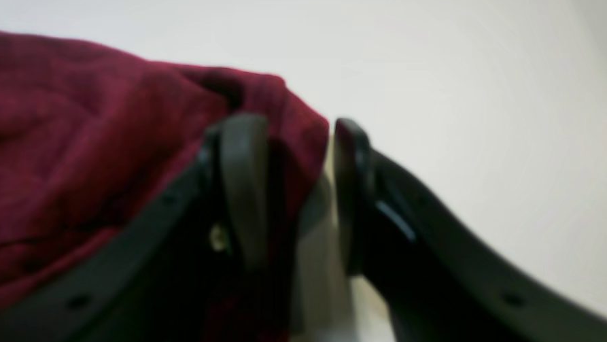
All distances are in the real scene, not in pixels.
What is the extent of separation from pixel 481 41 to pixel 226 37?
110mm

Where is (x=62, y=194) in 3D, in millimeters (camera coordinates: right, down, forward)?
(-73, 7, 111)

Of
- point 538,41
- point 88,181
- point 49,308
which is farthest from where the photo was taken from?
point 538,41

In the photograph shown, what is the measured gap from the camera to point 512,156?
0.457 feet

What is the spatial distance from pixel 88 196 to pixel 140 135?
0.95 inches

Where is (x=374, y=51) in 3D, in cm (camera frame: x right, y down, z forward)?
(3.0, -5.0, 15.8)

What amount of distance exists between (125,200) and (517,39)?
17.2 cm

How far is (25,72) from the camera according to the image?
129 mm

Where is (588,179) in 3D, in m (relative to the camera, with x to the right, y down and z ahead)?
(0.104, 0.003, 0.137)

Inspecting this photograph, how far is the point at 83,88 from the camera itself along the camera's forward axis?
5.00 inches

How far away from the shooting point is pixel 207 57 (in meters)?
0.15

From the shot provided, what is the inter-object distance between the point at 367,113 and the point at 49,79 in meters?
0.12

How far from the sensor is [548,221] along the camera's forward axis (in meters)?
0.13

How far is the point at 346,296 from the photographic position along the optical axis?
0.11 metres

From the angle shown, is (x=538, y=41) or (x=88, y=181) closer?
(x=88, y=181)

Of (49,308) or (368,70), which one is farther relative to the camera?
(368,70)

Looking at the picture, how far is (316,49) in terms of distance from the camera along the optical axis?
0.16m

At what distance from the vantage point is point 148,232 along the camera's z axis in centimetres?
7.2

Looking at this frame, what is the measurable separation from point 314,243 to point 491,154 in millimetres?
77

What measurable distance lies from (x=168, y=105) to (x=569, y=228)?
143 millimetres

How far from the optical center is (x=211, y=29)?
15.8 cm

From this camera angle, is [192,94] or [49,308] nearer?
[49,308]

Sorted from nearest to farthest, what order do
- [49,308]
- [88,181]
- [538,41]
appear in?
[49,308] < [88,181] < [538,41]
